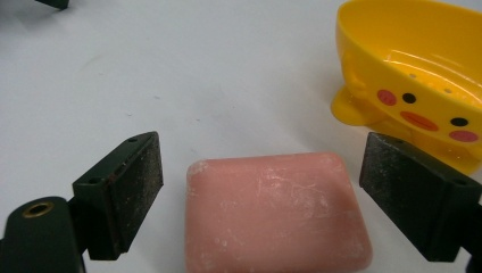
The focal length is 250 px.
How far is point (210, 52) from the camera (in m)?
0.200
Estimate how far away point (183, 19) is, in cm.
22.5
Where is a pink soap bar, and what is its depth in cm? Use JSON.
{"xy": [275, 220], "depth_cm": 10.2}
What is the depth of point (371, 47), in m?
0.153
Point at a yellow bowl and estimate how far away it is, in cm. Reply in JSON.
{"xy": [408, 41], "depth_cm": 15.0}
